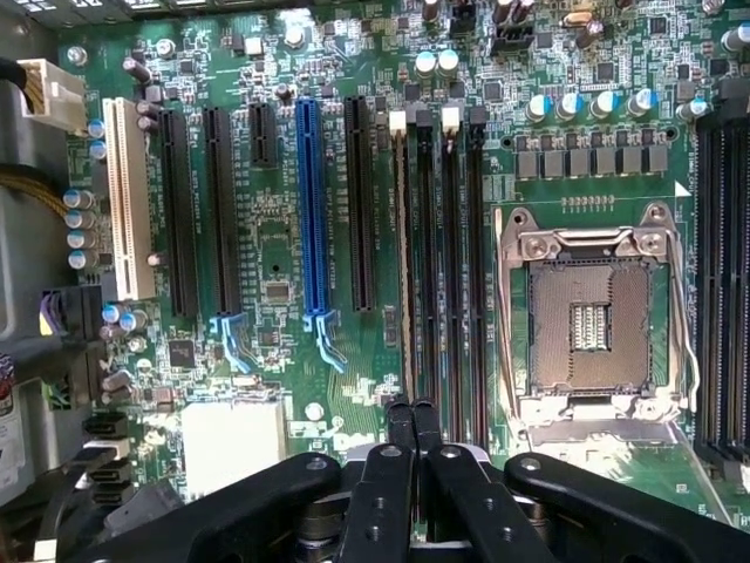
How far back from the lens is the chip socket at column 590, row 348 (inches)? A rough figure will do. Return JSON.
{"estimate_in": 8}

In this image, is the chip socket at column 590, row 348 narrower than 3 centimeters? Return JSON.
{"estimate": false}

